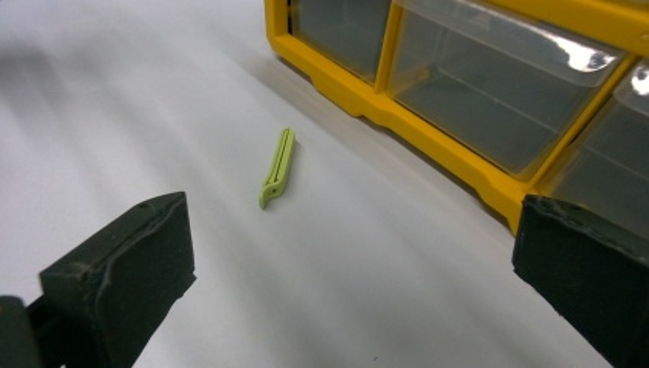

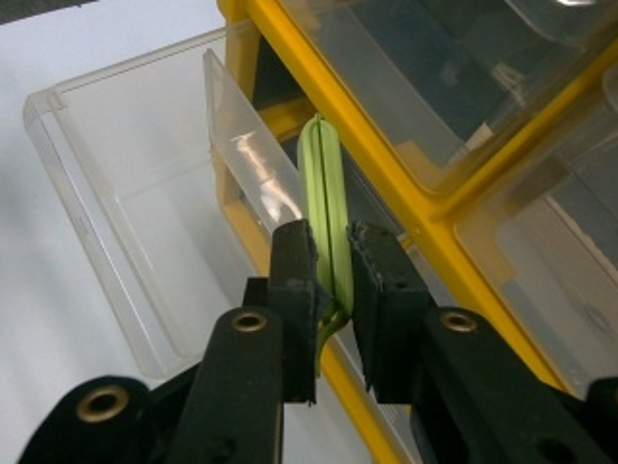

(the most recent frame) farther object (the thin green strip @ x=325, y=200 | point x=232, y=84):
point x=232, y=84
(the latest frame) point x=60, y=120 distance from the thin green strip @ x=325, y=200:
12.0 centimetres
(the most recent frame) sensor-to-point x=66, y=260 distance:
32.3 centimetres
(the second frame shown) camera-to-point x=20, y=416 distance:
27.5 centimetres
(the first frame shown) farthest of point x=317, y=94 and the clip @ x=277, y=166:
point x=317, y=94
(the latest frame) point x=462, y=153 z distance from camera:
12.5 centimetres
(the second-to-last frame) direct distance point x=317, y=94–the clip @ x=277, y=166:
10.6 centimetres
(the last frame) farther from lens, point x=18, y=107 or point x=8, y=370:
point x=18, y=107
